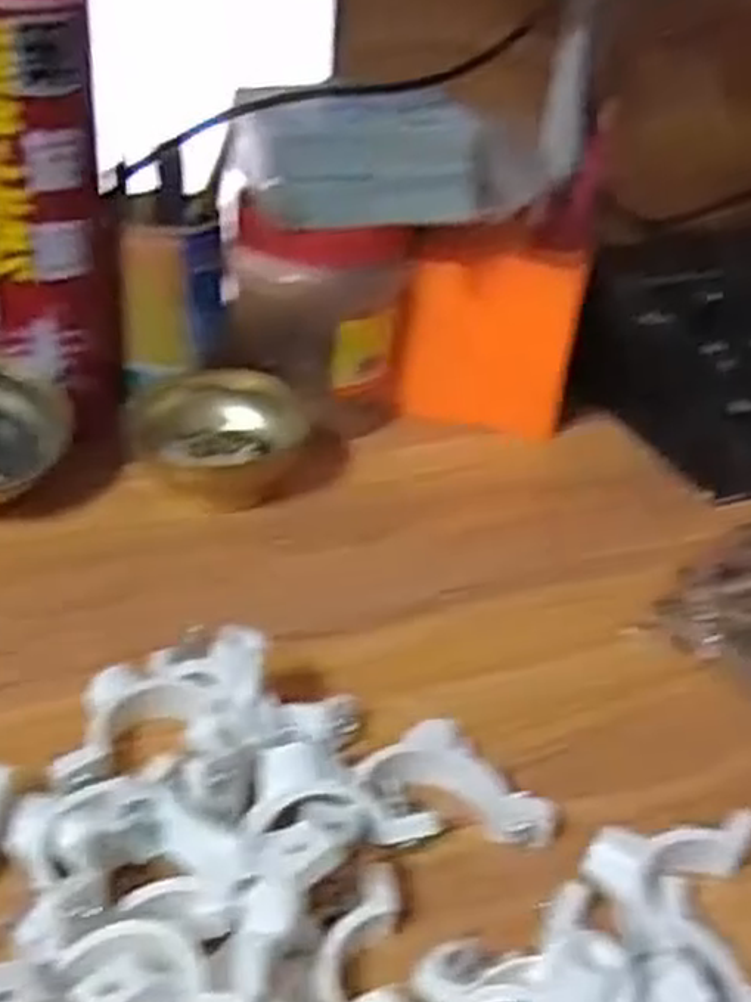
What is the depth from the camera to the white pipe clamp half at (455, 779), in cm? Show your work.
Opposite edges: (353, 770), (557, 811)
Real size across the line of sight ≈ 7.9 cm
Size in the image = √((557 - 353)² + (811 - 770)²) = 208 px
Focal length ≈ 1090 px
Depth = focal length × real size / size in the image = 1090 × 7.9 / 208 = 41.4 cm
